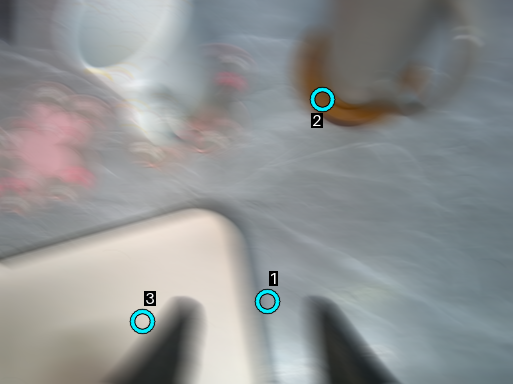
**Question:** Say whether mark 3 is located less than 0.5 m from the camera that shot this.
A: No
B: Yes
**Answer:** B

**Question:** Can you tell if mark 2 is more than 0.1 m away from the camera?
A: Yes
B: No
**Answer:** A

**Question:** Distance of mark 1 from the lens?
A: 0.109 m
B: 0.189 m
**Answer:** B

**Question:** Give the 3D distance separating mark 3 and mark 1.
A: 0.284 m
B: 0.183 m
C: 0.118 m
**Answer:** C

